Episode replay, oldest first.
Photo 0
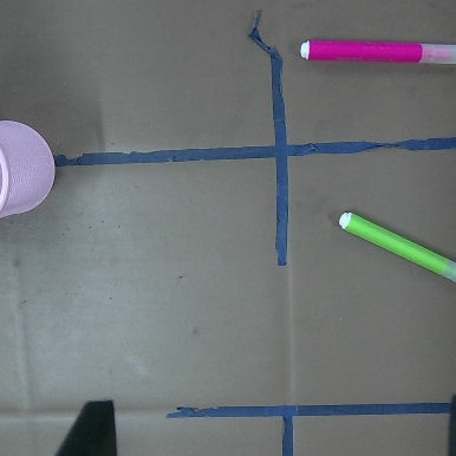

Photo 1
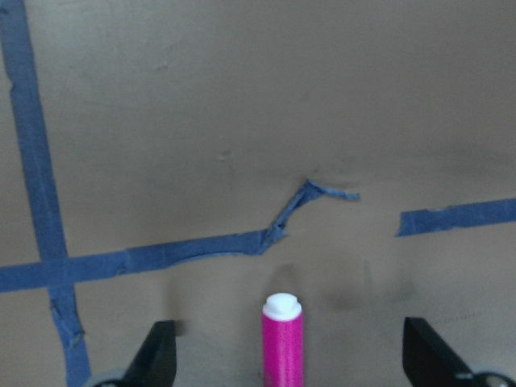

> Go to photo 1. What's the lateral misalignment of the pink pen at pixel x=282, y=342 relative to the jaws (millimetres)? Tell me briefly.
Close to 3 mm to the left.
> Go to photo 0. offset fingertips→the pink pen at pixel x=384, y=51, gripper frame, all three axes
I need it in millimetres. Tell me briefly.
107 mm to the right, 163 mm up and 304 mm forward.
